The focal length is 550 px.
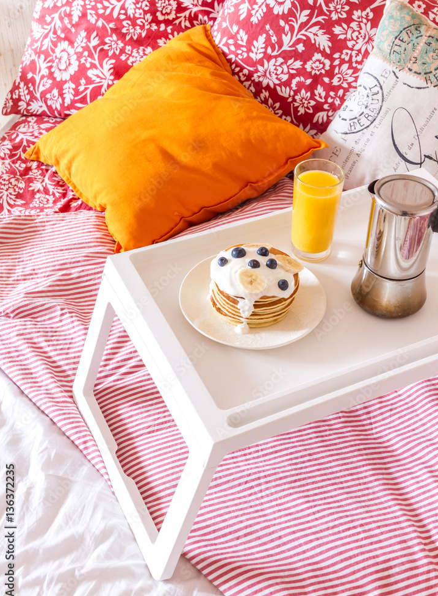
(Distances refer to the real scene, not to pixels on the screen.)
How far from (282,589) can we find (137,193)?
2.69 ft

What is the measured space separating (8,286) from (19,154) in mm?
504

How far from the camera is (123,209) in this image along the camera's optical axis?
1224 millimetres

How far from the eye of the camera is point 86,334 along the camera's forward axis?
116cm

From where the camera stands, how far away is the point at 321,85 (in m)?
1.38

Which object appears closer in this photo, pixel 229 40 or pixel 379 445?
pixel 379 445

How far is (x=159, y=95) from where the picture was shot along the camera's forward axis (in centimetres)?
134

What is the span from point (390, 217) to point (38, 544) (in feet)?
2.34

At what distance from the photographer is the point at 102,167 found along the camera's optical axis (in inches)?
50.0

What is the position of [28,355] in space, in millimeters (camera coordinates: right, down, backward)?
(-381, 115, -1107)

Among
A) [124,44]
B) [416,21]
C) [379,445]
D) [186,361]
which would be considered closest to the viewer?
[186,361]

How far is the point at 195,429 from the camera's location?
2.38 feet

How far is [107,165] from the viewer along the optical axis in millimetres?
1266

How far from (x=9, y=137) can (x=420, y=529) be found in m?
1.47

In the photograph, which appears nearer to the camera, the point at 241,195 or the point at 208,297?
the point at 208,297

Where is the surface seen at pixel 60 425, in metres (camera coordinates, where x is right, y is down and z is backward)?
(-0.29, 0.23, -1.00)

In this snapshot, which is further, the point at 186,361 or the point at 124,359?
the point at 124,359

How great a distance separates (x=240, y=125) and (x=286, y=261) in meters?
0.53

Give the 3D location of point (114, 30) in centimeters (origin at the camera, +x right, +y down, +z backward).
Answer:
(-29, -76, -157)

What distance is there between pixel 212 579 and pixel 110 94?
116 centimetres

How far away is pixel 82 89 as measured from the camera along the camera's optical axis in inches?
63.4

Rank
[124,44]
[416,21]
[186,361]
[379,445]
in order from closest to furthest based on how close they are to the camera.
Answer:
1. [186,361]
2. [379,445]
3. [416,21]
4. [124,44]

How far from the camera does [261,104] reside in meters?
1.41
